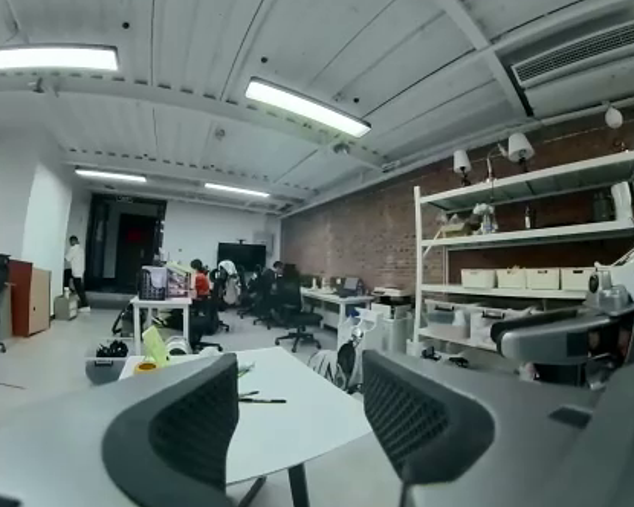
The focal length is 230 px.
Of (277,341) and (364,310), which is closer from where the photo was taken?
(364,310)

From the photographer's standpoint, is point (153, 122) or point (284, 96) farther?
point (153, 122)

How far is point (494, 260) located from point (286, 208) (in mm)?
4514

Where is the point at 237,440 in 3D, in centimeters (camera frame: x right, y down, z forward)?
(-17.8, 44.2, 43.9)

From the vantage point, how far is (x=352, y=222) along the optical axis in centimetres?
389.7

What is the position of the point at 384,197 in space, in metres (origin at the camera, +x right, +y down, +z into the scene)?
(1.013, -0.831, 3.350)

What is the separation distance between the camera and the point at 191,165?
359.3cm

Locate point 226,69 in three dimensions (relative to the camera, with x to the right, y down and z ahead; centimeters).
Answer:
(-78.0, -164.1, 161.7)

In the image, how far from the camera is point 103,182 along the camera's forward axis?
137.80 inches

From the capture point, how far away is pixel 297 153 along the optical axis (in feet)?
10.82

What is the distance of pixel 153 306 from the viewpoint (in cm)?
189.0

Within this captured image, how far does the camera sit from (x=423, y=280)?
2755mm

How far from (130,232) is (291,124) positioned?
4.46 meters

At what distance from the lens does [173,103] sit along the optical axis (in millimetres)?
1746

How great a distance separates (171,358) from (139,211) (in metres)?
5.16

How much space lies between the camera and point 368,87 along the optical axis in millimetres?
1903

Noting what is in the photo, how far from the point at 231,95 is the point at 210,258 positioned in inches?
146.01

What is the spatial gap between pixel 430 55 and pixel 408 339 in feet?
9.06

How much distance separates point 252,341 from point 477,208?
10.699 ft

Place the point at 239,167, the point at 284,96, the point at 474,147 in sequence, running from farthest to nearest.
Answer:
the point at 239,167 > the point at 474,147 > the point at 284,96

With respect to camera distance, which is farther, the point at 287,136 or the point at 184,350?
the point at 287,136

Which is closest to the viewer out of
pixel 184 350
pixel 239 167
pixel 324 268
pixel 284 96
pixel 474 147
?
pixel 284 96

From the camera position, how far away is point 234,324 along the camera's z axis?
4.08 m
